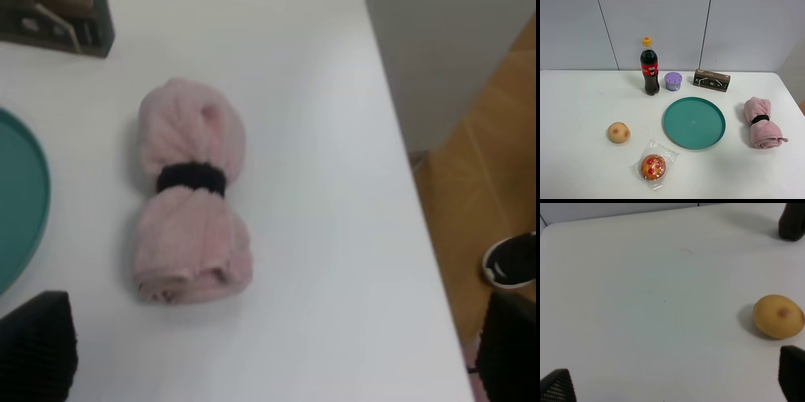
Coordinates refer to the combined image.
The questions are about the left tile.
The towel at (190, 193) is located 27.1 cm from the end effector's fingertips.
